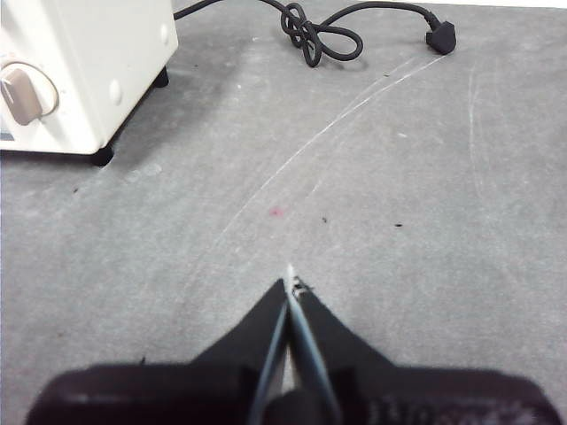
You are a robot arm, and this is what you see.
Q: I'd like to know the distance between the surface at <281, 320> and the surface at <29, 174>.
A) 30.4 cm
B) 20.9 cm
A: A)
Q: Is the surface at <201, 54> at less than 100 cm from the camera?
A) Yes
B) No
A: A)
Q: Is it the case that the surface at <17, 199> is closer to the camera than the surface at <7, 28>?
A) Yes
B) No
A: B)
